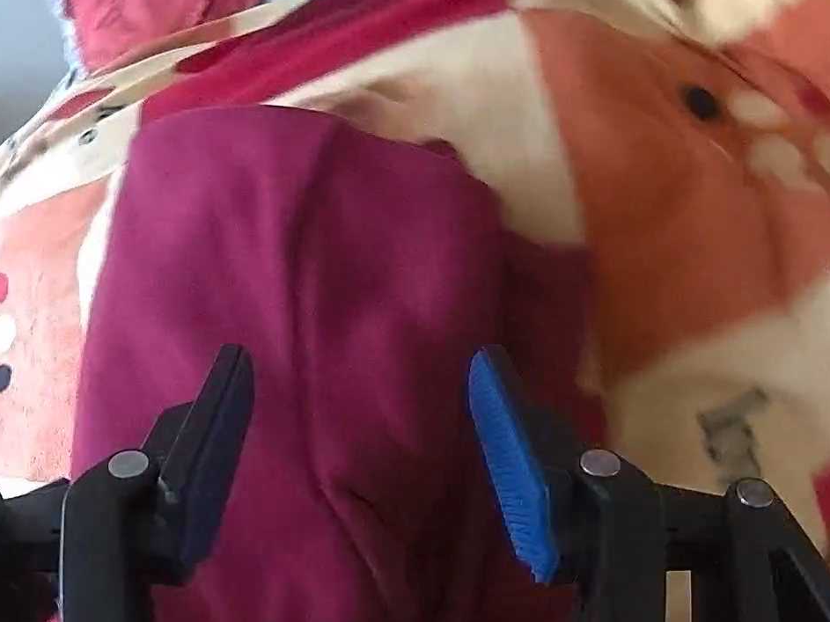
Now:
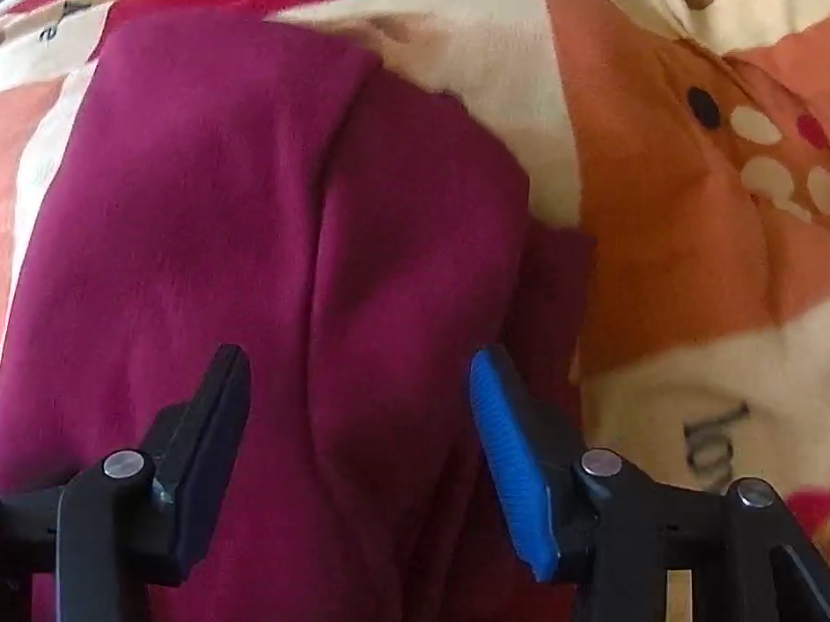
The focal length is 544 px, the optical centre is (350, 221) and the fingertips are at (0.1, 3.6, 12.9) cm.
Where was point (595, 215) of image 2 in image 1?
[596, 231]
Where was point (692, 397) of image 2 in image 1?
[704, 388]
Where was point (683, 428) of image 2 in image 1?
[698, 420]
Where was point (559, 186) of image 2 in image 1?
[556, 211]
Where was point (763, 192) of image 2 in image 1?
[769, 173]
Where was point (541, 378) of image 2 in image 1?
[548, 389]
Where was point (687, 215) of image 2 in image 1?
[685, 214]
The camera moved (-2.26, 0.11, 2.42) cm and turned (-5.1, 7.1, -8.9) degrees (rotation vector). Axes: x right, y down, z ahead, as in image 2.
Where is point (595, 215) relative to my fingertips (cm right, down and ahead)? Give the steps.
In image 1: (596, 231)
Lens distortion: significant, but it mostly cancels in the depth
Without the rotation = (596, 231) rotated by (5.1, -7.1, 8.9) degrees = (518, 214)
Shift in x = 518 - 595 = -77 px
Pixels from centre = 518 - 350 = 168 px
Depth = (focal length * move right - pixels from centre * move ahead) / shift = (544 * (-2.26) - 168 * 2.42) / (-77) = (-1229.44 - 406.56) / (-77) = -1636 / (-77) = 21.2 cm
Right of the camera: about 10.3 cm
Down from the camera: about -0.2 cm
Offset = (right, down, depth) - fingertips = (10.3, -0.2, 21.2) - (0.1, 3.6, 12.9) = (10.2, -3.8, 8.3) cm
Between the fingers? no
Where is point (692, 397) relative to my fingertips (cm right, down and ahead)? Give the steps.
In image 1: (704, 388)
Lens distortion: significant, but it mostly cancels in the depth
Without the rotation = (704, 388) rotated by (5.1, -7.1, 8.9) degrees = (584, 370)
Shift in x = 584 - 692 = -108 px
Pixels from centre = 584 - 350 = 234 px
Depth = (focal length * move right - pixels from centre * move ahead) / shift = (544 * (-2.26) - 234 * 2.42) / (-108) = (-1229.44 - 566.28) / (-108) = -1795.72 / (-108) = 16.6 cm
Right of the camera: about 12.7 cm
Down from the camera: about 6.6 cm
Offset = (right, down, depth) - fingertips = (12.7, 6.6, 16.6) - (0.1, 3.6, 12.9) = (12.6, 3.0, 3.7) cm
Between the fingers? no
